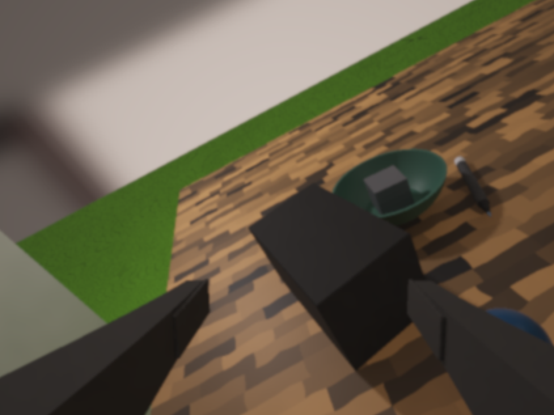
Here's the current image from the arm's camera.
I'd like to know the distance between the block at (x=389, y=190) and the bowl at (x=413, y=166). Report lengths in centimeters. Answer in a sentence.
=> The distance from the block at (x=389, y=190) to the bowl at (x=413, y=166) is 6.0 centimeters.
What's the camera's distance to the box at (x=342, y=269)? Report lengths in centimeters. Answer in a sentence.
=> The box at (x=342, y=269) sits 20.7 centimeters from the camera.
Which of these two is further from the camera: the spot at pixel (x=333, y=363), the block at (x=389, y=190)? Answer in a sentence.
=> Comparing how far the spot at pixel (x=333, y=363) and the block at (x=389, y=190) are from the camera, the farther is the block at (x=389, y=190).
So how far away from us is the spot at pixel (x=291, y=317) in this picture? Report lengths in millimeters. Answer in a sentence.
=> The spot at pixel (x=291, y=317) has a depth from the camera of 293 millimeters.
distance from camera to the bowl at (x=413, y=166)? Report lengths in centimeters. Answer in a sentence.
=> Looking through the camera, the bowl at (x=413, y=166) is about 35.4 centimeters away.
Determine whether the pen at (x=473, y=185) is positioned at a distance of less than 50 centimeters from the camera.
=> Yes
